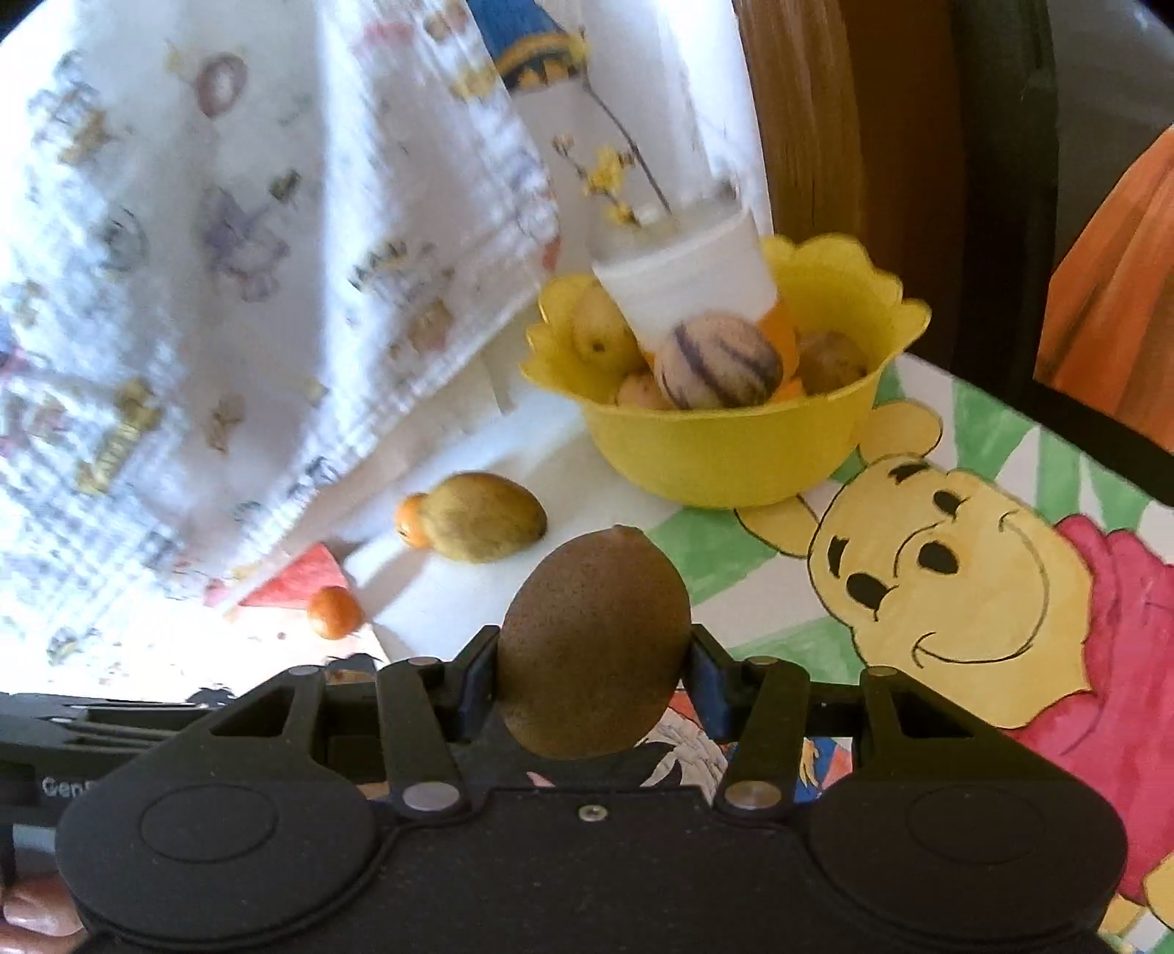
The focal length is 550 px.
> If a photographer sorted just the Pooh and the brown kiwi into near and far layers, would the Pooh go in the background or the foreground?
the background
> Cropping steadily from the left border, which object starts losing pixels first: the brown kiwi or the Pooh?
the brown kiwi
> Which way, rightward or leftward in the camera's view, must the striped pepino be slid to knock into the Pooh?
rightward
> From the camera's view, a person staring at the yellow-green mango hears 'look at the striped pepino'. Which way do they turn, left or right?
right
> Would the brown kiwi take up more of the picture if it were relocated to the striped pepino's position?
no
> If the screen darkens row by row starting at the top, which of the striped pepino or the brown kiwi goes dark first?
the striped pepino
